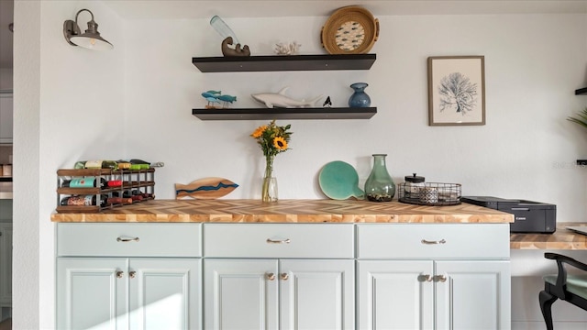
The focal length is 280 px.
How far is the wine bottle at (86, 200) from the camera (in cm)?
153.9
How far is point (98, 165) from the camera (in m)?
1.641
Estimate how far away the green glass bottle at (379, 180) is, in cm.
192.6
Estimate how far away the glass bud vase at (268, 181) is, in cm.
194.9
